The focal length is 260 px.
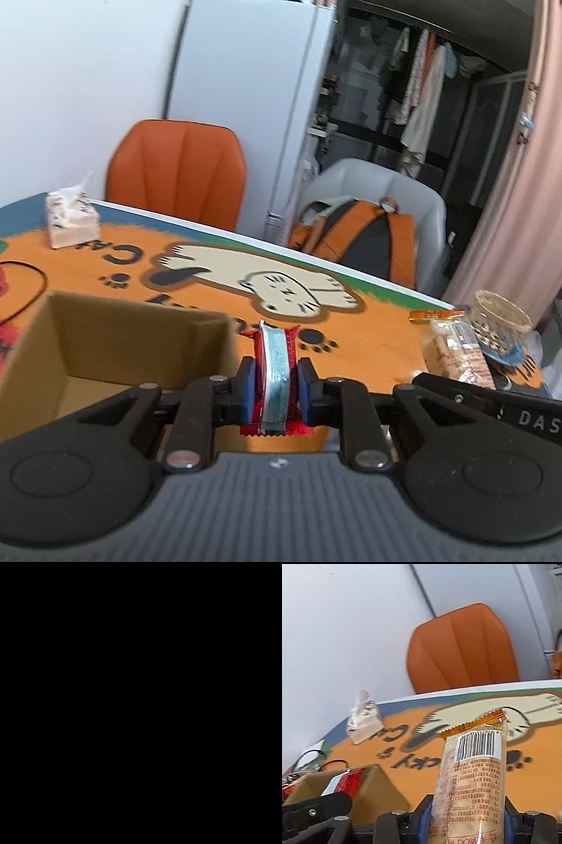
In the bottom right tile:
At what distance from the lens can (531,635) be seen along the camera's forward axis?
1042mm

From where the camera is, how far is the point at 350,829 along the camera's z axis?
0.282 ft

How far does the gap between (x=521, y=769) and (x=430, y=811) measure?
0.796ft

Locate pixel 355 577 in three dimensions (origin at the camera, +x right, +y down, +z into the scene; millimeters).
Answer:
(-301, -542, 1024)

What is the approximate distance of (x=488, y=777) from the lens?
0.373ft

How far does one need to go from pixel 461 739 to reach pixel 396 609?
3.721ft

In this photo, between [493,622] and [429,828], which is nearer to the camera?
[429,828]

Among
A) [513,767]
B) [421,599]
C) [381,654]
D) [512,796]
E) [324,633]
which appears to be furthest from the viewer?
[421,599]

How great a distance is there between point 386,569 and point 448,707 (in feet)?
2.858

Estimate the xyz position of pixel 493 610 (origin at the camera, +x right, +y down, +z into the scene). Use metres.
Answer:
(0.300, -0.419, 1.085)

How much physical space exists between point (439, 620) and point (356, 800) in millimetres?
1066

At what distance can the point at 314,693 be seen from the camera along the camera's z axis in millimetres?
908

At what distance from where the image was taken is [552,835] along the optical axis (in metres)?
0.068

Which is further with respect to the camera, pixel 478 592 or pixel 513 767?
pixel 478 592

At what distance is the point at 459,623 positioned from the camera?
1130mm

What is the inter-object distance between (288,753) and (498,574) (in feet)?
3.452

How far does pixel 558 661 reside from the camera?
29.10 inches

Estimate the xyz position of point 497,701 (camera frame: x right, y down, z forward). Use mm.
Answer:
(150, -6, 519)

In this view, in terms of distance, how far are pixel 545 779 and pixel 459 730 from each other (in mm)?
201

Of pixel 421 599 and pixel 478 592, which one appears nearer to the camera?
pixel 478 592

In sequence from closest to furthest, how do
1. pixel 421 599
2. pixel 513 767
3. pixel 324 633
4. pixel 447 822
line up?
pixel 447 822, pixel 513 767, pixel 324 633, pixel 421 599

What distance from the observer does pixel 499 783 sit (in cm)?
11.2

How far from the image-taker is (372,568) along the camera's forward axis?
1.079 metres
